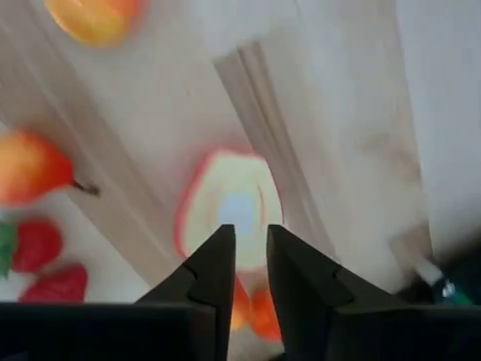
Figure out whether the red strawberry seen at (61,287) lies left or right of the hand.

left

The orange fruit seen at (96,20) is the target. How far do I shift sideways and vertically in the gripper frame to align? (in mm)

left 50 mm; up 68 mm

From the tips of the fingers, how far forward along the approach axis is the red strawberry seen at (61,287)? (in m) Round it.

0.04 m

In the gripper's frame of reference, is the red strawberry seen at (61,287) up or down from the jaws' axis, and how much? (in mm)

down 50 mm

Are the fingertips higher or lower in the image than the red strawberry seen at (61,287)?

higher

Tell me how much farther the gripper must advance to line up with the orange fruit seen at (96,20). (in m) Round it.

0.02 m

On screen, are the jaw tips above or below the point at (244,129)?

below

